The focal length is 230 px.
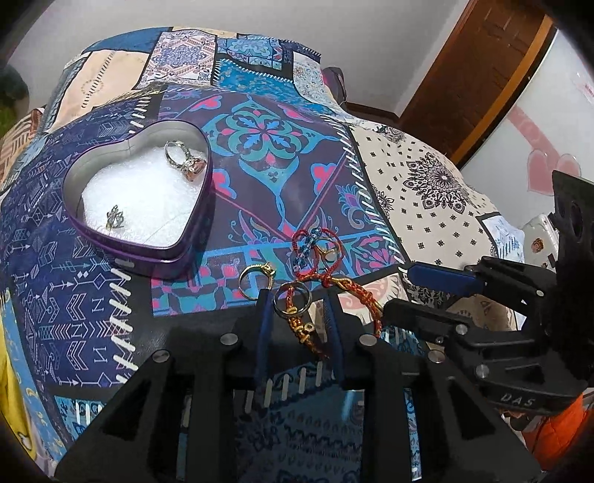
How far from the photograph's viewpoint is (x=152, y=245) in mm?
86

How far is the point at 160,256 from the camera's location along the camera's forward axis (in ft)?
0.289

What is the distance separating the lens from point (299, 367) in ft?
0.352

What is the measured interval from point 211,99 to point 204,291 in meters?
0.179

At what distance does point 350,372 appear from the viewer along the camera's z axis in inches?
2.56

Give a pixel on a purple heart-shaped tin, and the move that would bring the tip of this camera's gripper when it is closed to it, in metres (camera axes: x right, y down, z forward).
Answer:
(167,260), offset (-0.060, -0.025, -0.038)

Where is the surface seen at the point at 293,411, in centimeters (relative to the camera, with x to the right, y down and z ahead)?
(-0.2, 8.5, 9.0)

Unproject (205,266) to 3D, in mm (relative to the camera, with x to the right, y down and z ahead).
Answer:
(-53, 16, 122)

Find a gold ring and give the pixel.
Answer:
(254, 282)

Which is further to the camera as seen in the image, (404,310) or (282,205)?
(282,205)

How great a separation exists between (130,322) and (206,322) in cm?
4.2

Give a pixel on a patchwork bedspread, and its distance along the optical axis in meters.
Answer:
[427, 186], 0.233 meters

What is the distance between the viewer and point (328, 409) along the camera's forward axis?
9.6 cm

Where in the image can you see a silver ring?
(291,301)

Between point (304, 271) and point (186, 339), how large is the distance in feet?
0.273

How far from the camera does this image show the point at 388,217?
0.211 m

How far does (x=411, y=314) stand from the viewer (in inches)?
4.40

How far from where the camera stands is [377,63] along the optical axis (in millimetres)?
1308

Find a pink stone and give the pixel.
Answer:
(196, 168)

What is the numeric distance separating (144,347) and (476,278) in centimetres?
20.4

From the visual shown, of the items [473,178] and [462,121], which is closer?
[473,178]

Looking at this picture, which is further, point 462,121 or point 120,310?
point 462,121

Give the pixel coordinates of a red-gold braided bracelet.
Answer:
(356, 294)
